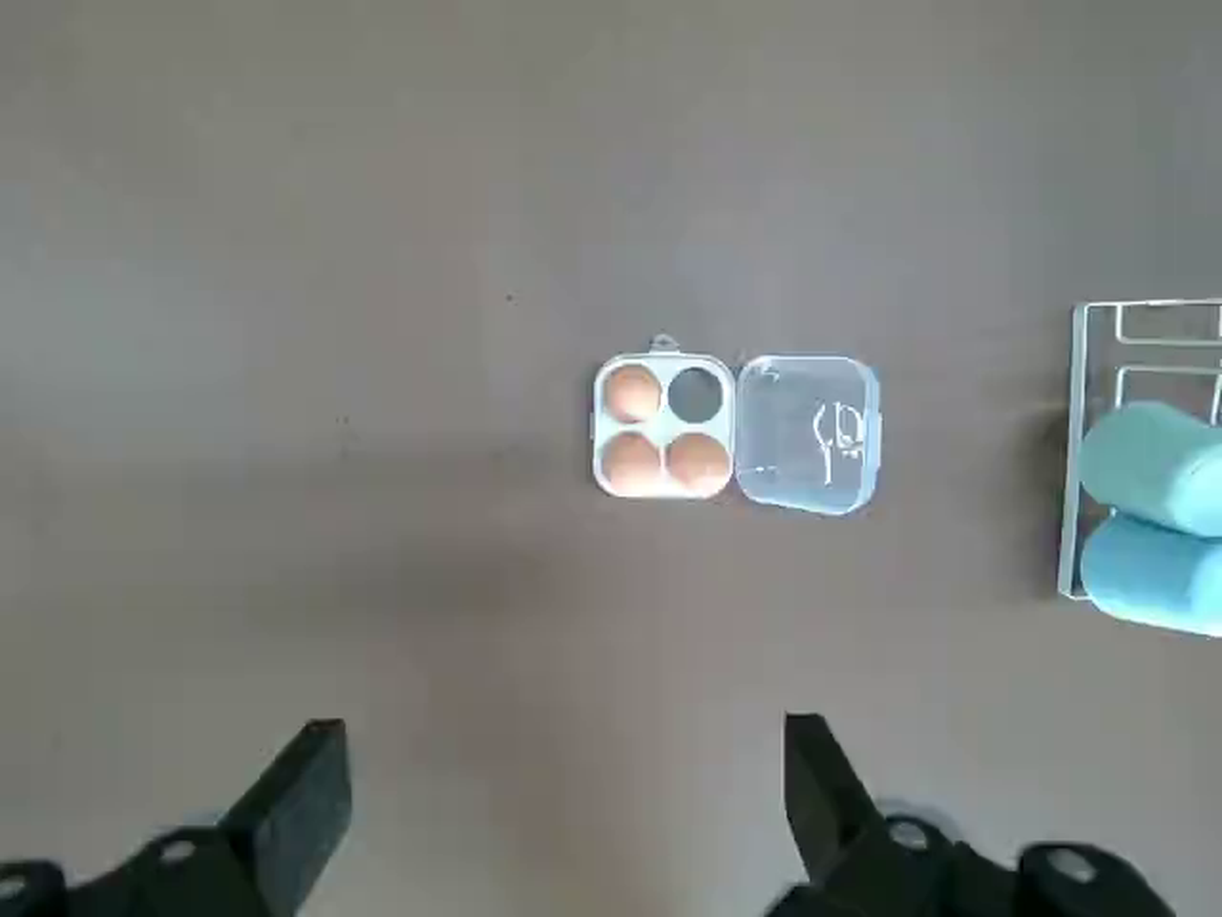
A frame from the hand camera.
Of the two objects, the lid and the brown egg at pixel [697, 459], the one that is longer in reality is the lid.
Given the location of the lid at pixel [808, 421], the move that brings the brown egg at pixel [697, 459] there in camera terms is 7.7cm right, 2.7cm up and 0.8cm back.
